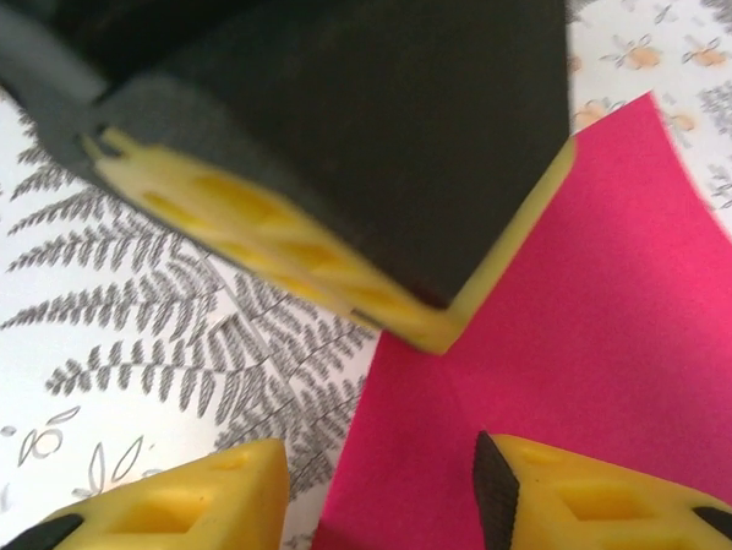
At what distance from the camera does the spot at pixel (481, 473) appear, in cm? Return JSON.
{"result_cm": 9.0}
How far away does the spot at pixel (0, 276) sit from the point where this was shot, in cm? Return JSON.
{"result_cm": 13.3}
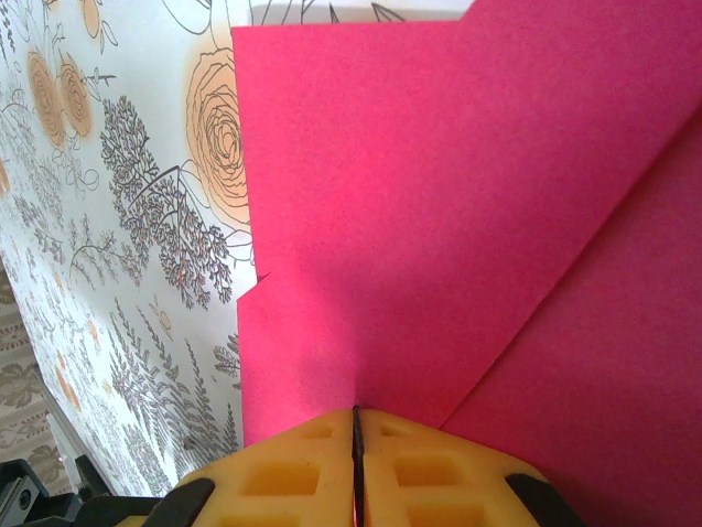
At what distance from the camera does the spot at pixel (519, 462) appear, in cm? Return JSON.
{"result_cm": 6.6}
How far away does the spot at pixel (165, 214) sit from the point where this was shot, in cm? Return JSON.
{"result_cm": 13.4}
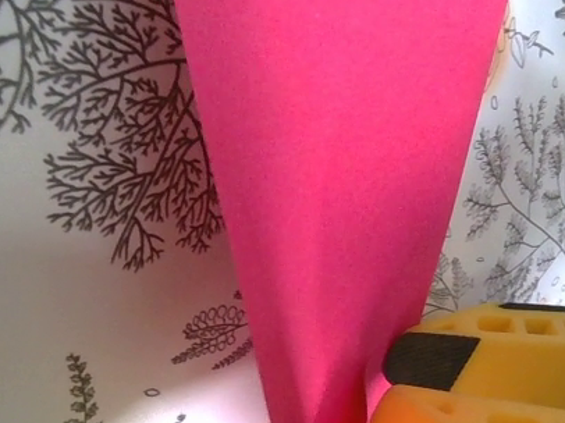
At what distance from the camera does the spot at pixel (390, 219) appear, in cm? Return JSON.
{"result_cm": 11.7}
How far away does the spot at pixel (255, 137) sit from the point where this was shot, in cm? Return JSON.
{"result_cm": 7.9}
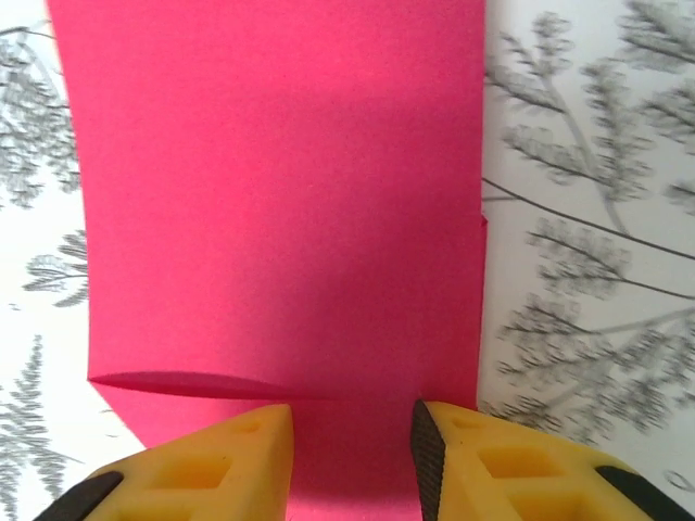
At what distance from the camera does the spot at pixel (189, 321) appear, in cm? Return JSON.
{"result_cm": 10.1}
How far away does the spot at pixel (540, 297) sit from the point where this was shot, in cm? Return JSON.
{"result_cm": 8.5}
